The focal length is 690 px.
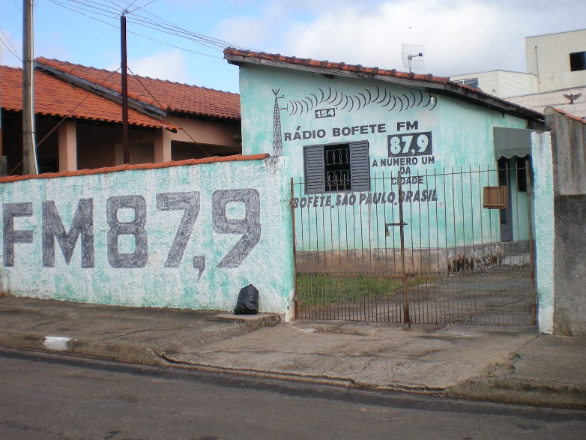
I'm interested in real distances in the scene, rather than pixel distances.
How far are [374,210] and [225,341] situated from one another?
695 centimetres

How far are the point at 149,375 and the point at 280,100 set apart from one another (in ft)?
32.4

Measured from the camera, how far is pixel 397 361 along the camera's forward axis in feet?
22.7

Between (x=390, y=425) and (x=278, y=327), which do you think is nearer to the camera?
(x=390, y=425)

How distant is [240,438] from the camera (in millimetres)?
4851

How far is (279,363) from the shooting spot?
7193 mm

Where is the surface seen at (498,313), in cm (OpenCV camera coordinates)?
(276, 126, 927)

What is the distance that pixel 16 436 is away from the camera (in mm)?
5004

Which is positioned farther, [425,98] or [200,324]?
[425,98]

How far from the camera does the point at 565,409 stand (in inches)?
218

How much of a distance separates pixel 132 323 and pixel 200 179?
2.25 metres

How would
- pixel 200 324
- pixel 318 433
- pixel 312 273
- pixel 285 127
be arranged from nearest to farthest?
1. pixel 318 433
2. pixel 200 324
3. pixel 312 273
4. pixel 285 127

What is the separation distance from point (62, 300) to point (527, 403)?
8259 mm

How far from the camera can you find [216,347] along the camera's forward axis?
809 centimetres

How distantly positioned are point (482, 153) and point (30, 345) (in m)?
10.7

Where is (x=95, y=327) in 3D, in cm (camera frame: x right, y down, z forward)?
(-258, 141, 920)

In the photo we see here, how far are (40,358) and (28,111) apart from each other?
5957 millimetres

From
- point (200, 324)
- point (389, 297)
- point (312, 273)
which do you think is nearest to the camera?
point (200, 324)

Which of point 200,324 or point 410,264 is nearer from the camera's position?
point 200,324

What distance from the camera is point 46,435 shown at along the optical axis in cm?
501

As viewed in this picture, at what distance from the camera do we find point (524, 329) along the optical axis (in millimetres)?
8133

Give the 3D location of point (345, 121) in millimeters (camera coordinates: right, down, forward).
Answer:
(1136, -2159, 15070)

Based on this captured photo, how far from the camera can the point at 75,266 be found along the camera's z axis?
11484 millimetres
